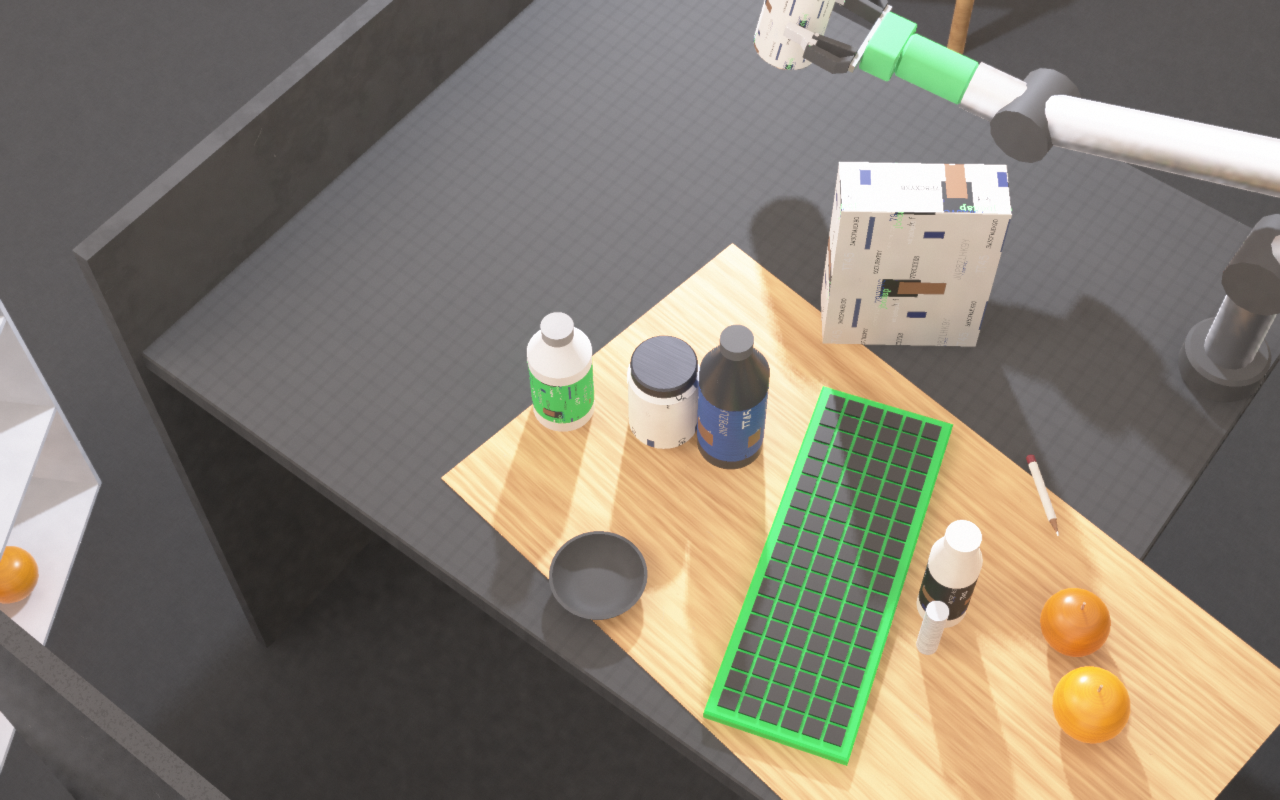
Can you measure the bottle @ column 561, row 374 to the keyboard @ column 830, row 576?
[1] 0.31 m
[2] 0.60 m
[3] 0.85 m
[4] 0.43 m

1

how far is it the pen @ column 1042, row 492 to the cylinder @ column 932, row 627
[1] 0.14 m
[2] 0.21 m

2

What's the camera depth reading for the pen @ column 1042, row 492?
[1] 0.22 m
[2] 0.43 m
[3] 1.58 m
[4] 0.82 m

3

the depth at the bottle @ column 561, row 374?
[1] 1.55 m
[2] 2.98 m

1

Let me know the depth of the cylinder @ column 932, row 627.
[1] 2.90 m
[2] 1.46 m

2

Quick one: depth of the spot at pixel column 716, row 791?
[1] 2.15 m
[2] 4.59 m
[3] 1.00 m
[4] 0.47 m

1

